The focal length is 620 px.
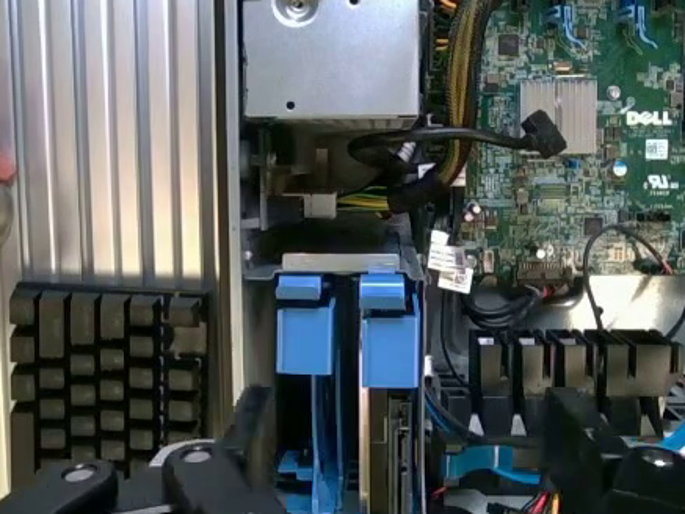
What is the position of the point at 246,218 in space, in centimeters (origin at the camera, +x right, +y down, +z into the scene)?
(-3.7, -1.5, 24.2)

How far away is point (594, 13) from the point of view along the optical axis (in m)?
0.344

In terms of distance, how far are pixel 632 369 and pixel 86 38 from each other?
1.224 feet

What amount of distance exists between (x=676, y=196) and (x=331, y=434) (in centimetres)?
24.3

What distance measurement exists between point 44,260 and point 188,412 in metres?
0.143

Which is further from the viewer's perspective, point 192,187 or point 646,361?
point 192,187

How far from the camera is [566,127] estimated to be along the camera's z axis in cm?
34.7

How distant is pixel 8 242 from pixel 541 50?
0.360 metres

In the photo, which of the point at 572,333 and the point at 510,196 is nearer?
the point at 572,333

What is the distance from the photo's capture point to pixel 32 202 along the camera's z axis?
1.337ft

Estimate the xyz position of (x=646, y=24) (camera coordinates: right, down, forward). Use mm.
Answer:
(176, -135, 342)

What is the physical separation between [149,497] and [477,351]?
23.5cm

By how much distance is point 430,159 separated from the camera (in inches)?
14.29

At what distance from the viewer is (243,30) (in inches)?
8.55

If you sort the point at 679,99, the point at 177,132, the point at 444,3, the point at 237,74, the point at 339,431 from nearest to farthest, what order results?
the point at 237,74 < the point at 339,431 < the point at 444,3 < the point at 679,99 < the point at 177,132

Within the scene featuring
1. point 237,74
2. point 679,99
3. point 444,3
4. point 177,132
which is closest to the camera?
point 237,74

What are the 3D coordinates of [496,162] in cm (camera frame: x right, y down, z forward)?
(9.1, -5.6, 36.1)

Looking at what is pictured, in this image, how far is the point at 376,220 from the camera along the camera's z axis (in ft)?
1.016

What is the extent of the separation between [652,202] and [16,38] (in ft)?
1.348

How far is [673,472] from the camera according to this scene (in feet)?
0.304

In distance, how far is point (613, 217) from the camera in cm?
36.1

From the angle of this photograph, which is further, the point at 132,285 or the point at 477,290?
the point at 132,285

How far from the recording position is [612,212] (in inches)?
14.18
